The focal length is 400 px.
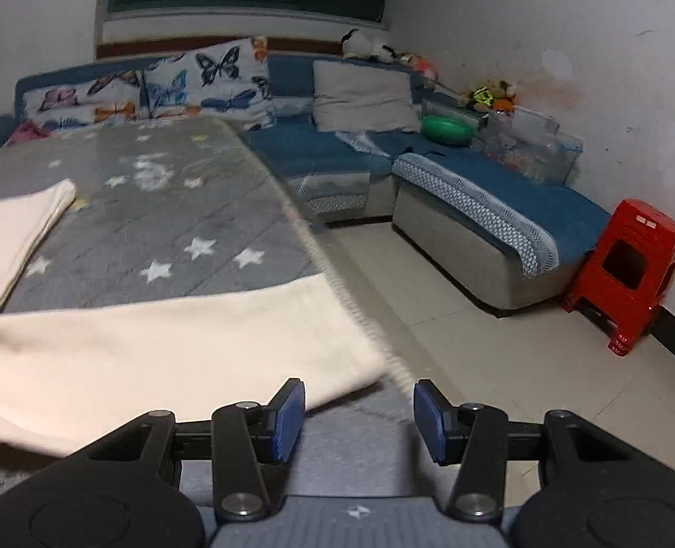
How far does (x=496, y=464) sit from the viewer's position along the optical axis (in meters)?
0.065

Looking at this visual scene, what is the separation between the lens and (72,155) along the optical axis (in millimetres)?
428

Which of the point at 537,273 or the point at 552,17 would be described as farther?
the point at 552,17

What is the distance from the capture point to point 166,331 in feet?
0.610

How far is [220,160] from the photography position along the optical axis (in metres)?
0.431

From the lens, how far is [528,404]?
1.013 m

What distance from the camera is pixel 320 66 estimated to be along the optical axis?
1907 millimetres

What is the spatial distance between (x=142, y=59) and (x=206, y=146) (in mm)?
1569

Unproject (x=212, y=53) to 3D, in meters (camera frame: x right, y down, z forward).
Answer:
(-0.596, -1.035, 1.593)

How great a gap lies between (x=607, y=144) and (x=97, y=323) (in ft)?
6.285

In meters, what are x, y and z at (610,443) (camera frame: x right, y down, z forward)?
(0.058, 0.035, 0.064)

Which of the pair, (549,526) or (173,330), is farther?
(173,330)

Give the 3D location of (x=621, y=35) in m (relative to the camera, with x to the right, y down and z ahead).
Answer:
(1.227, -1.090, 1.181)

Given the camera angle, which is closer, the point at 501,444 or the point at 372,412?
the point at 501,444

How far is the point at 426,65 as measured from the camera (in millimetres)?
2225

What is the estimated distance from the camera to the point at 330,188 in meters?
1.567

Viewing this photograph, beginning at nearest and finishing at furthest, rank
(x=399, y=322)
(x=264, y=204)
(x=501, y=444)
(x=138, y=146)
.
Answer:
(x=501, y=444) < (x=399, y=322) < (x=264, y=204) < (x=138, y=146)

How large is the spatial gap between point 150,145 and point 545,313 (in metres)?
1.449

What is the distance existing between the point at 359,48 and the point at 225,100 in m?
0.875

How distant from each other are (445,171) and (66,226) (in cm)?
142.6

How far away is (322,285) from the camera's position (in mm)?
224

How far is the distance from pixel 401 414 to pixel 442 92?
7.845ft

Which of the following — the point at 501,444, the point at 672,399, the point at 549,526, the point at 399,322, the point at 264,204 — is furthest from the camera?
the point at 672,399
